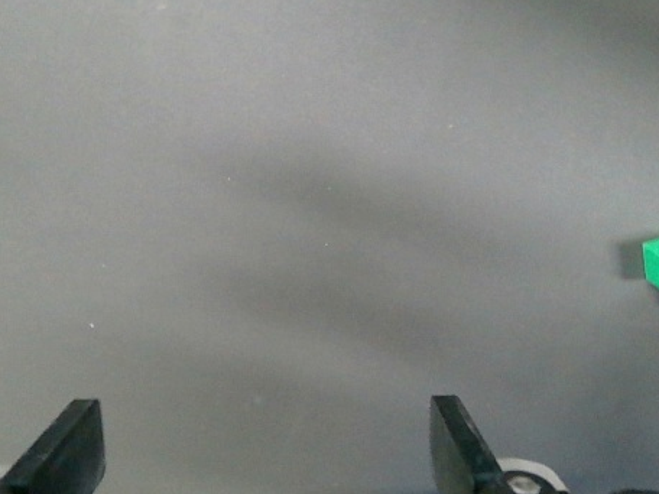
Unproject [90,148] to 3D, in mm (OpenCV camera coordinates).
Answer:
(-184, -76, 419)

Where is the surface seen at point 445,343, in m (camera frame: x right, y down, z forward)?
(0.102, 0.084, 0.503)

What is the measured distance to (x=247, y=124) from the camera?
16.60 inches

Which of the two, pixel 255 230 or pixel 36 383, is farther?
pixel 36 383

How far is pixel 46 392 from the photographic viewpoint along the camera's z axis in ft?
1.614

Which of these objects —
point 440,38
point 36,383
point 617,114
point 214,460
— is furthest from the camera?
point 214,460

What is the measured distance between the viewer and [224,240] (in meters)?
0.454

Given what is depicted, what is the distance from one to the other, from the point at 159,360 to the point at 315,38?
0.986ft

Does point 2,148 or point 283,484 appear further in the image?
point 283,484

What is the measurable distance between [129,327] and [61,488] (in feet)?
1.206

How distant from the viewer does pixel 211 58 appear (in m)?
0.402

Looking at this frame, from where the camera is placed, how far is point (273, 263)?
1.523 ft

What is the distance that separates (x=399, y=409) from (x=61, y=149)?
36.7 cm

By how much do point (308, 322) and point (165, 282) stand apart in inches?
4.96

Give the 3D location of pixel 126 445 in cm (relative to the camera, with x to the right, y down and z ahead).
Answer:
(-18.9, 18.5, 51.8)

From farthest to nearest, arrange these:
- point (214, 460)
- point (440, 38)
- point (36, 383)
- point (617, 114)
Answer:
point (214, 460) > point (36, 383) > point (617, 114) > point (440, 38)

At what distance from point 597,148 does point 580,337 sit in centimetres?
17.1

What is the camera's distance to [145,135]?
0.419 m

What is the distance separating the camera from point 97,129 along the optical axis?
1.360 ft

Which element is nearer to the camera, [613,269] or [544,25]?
[544,25]

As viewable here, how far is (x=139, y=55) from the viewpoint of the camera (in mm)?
398

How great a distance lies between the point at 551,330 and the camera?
1.662 feet
